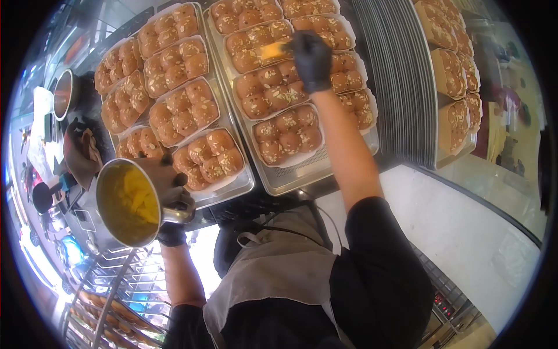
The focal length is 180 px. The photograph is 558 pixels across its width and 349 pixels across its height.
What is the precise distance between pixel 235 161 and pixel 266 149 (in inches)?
3.18

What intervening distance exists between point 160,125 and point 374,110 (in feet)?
1.963

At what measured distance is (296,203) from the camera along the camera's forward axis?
0.572 m

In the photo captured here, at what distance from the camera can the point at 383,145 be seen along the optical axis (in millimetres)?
513

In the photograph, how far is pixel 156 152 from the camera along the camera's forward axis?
0.386 meters

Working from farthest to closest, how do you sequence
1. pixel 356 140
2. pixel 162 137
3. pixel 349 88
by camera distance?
pixel 349 88
pixel 162 137
pixel 356 140

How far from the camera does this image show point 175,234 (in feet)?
0.947

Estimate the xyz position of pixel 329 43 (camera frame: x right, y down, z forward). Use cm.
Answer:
(13.1, -33.6, 36.7)

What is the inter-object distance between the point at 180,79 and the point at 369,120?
0.528m

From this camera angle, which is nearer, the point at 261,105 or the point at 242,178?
the point at 261,105

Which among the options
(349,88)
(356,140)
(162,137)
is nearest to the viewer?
(356,140)

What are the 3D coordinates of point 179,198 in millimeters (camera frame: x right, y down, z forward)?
(-155, 43, 244)

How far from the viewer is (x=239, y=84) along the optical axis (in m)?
0.384

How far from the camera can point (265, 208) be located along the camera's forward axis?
1.793ft

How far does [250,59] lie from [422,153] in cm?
50.2

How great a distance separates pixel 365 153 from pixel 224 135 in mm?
315

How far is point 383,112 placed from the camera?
0.469 m

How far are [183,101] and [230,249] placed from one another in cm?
39.5

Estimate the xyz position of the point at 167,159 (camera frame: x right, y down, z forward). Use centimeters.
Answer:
(-18.3, -1.9, 25.0)

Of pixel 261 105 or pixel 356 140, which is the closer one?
pixel 356 140

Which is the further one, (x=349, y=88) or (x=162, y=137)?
(x=349, y=88)

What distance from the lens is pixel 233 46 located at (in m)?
0.342

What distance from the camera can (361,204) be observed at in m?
0.291
